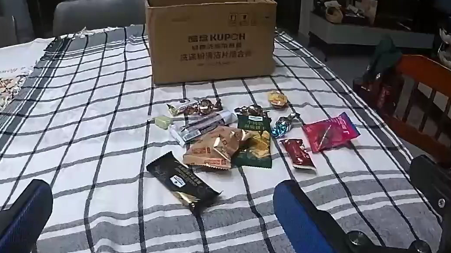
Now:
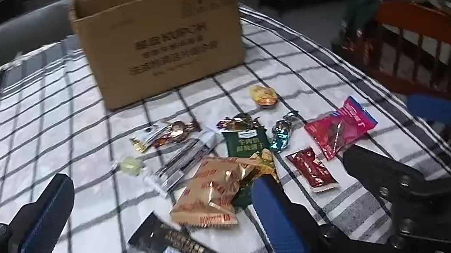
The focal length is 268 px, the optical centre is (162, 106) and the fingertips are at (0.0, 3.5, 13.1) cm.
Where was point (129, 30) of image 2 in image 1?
[185, 25]
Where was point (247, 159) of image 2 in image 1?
[249, 131]
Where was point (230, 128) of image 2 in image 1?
[244, 113]
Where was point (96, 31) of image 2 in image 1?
[161, 19]
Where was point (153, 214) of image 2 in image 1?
[170, 153]
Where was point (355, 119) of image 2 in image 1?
[342, 128]
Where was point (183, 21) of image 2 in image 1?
[228, 28]
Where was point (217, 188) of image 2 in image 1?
[222, 139]
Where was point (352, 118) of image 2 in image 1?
[340, 126]
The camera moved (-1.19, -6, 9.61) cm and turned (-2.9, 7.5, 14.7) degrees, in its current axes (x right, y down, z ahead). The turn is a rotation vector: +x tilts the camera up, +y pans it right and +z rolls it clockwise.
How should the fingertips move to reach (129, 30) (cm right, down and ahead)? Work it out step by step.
In image 1: (185, 25)
Lens distortion: too large to triangulate
Depth by eye ~ 33.2 cm
Right of the camera ~ -4.3 cm
Down from the camera ~ -9.7 cm
Offset = (right, down, depth) - fingertips = (-4.3, -9.7, 33.2) - (0.0, 3.5, 13.1) = (-4.3, -13.2, 20.1) cm
Between the fingers? no
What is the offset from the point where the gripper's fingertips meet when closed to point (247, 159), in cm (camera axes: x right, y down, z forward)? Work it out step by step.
In image 1: (249, 131)
Lens distortion: small
Corrected for the turn = (249, 131) rotated by (2.9, -7.5, -14.7) degrees = (213, 99)
Parallax in y = 99 - 159 = -60 px
Pixels from centre = 99 - 106 = -7 px
Depth = (focal length * move down - pixels from centre * move ahead) / parallax = (268 * (-6) - (-7) * 9.61) / (-60) = (-1608 - (-67.27)) / (-60) = -1540.73 / (-60) = 25.7 cm
Right of the camera ~ 8.5 cm
Down from the camera ~ 5.3 cm
Offset = (right, down, depth) - fingertips = (8.5, 5.3, 25.7) - (0.0, 3.5, 13.1) = (8.5, 1.8, 12.6) cm
Between the fingers? no
